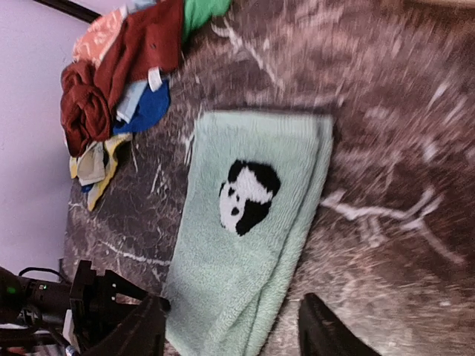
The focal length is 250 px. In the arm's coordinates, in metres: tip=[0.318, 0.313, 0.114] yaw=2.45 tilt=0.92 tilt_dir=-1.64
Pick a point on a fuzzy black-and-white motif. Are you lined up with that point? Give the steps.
Fuzzy black-and-white motif: pixel (249, 189)
Where the gripper would land if lowered vertically: (315, 277)
Error right in the picture ≈ -0.039 m
Error up in the picture ≈ 0.068 m
Picture right, in the arm's axes = (cos(yaw), sin(yaw)) = (cos(2.45), sin(2.45)) = (-0.770, 0.638)
Picture up, in the arm's axes = (-sin(yaw), cos(yaw)) = (-0.638, -0.770)
Move = error right × picture right + error up × picture up = -0.039 × (-0.770, 0.638) + 0.068 × (-0.638, -0.770) = (-0.013, -0.077) m
Goal = tip + move = (0.318, 0.313) + (-0.013, -0.077) = (0.305, 0.236) m
Length of the move = √((-0.013)² + (-0.077)²) = 0.078 m
Lined up (within 0.02 m)? 0.078 ≥ 0.02, so no
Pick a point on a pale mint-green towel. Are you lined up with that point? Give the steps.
Pale mint-green towel: pixel (260, 165)
Where the gripper would land if lowered vertically: (315, 277)
Error right in the picture ≈ -0.030 m
Error up in the picture ≈ 0.084 m
Picture right, in the arm's axes = (cos(yaw), sin(yaw)) = (cos(2.45), sin(2.45)) = (-0.770, 0.638)
Picture up, in the arm's axes = (-sin(yaw), cos(yaw)) = (-0.638, -0.770)
Move = error right × picture right + error up × picture up = -0.030 × (-0.770, 0.638) + 0.084 × (-0.638, -0.770) = (-0.030, -0.084) m
Goal = tip + move = (0.318, 0.313) + (-0.030, -0.084) = (0.288, 0.229) m
Length of the move = √((-0.030)² + (-0.084)²) = 0.089 m
Lined up (within 0.02 m)? 0.089 ≥ 0.02, so no
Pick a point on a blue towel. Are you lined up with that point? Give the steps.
Blue towel: pixel (154, 103)
Where the gripper would land if lowered vertically: (315, 277)
Error right in the picture ≈ -0.207 m
Error up in the picture ≈ 0.217 m
Picture right, in the arm's axes = (cos(yaw), sin(yaw)) = (cos(2.45), sin(2.45)) = (-0.770, 0.638)
Picture up, in the arm's axes = (-sin(yaw), cos(yaw)) = (-0.638, -0.770)
Move = error right × picture right + error up × picture up = -0.207 × (-0.770, 0.638) + 0.217 × (-0.638, -0.770) = (0.021, -0.299) m
Goal = tip + move = (0.318, 0.313) + (0.021, -0.299) = (0.339, 0.014) m
Length of the move = √(0.021² + (-0.299)²) = 0.300 m
Lined up (within 0.02 m)? 0.300 ≥ 0.02, so no
